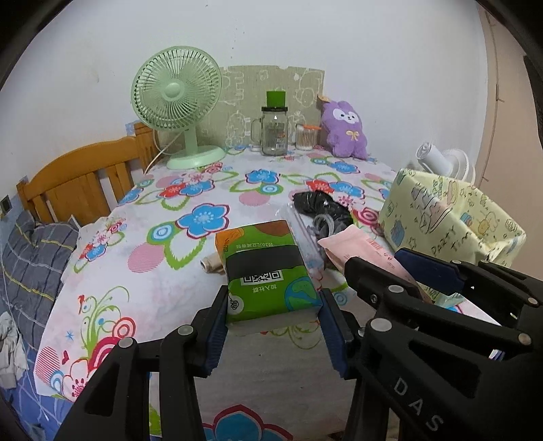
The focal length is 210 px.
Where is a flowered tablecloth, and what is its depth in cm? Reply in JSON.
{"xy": [143, 271], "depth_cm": 21.7}
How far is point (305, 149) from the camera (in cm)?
62.0
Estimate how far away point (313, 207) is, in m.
0.288
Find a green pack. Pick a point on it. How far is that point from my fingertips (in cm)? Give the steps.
Where the fingertips would meet: pixel (273, 291), depth: about 13.1 cm
Green pack: pixel (268, 271), depth: about 11.6 cm
Forward = object depth - fingertip depth = 11.6 - 13.1 = -1.5 cm
Right of the fingertips: about -0.3 cm
Down from the fingertips: about -1.5 cm
Distance = sqrt(forward^2 + right^2 + down^2) = sqrt((-1.5)^2 + (-0.3)^2 + (-1.5)^2) = 2.1 cm
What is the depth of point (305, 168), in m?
0.477
